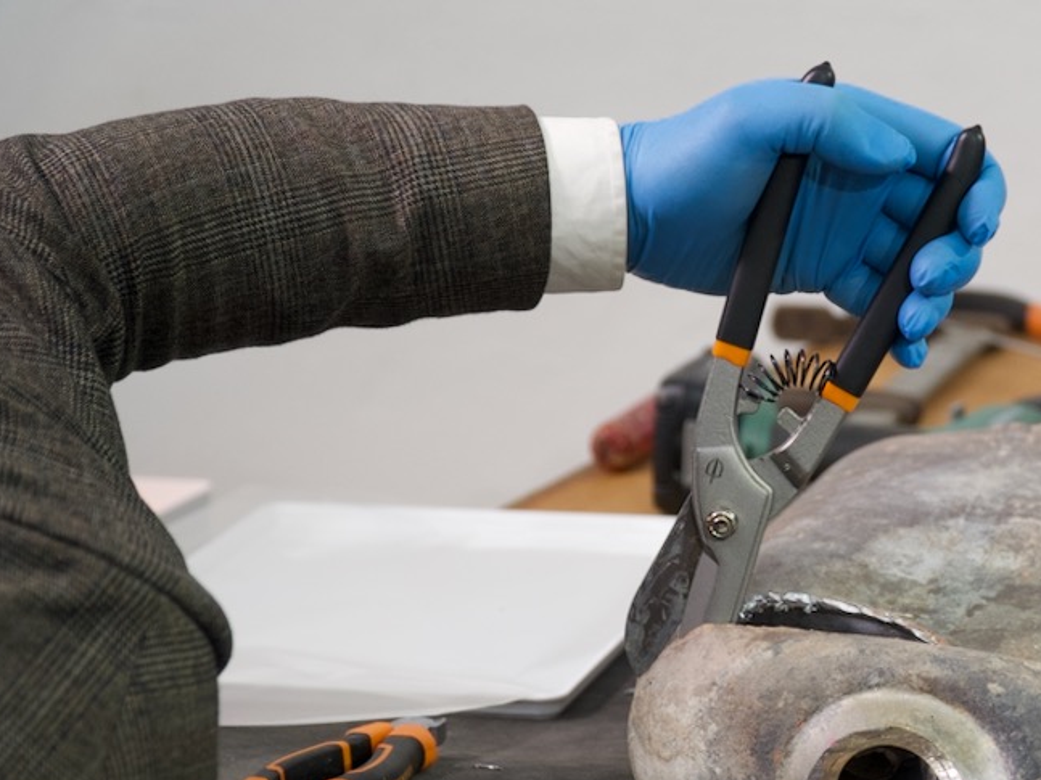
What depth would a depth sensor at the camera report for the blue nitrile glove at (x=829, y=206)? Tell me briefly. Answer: Looks like 109.5 centimetres.
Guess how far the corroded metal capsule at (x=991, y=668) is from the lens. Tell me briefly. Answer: Somewhere near 96.2 centimetres.
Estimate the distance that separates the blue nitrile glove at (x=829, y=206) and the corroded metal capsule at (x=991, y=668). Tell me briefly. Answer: Somewhere around 24.2 centimetres.
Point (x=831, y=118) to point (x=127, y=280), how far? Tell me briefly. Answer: I'd say 29.2 centimetres.
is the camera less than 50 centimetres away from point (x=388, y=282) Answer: no
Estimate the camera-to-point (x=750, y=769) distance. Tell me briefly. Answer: 96.8 centimetres or so.
